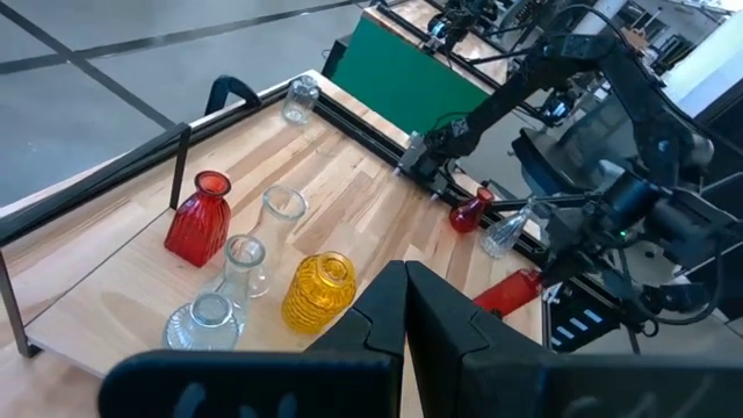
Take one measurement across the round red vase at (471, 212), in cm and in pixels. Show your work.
Actual size ≈ 10.9 cm
Opposite edges: (453, 228), (492, 195)
Apparent size = √((492 - 453)² + (228 - 195)²) = 51 px
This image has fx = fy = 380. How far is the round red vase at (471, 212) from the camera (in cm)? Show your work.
Distance from the camera = focal length · actual size / apparent size = 380 · 10.9 / 51 = 81.2 cm
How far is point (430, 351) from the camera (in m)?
0.076
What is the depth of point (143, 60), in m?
2.084
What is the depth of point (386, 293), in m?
0.081
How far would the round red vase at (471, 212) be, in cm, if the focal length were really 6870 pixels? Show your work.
Distance from the camera = focal length · actual size / apparent size = 6870 · 10.9 / 51 = 1468.3 cm
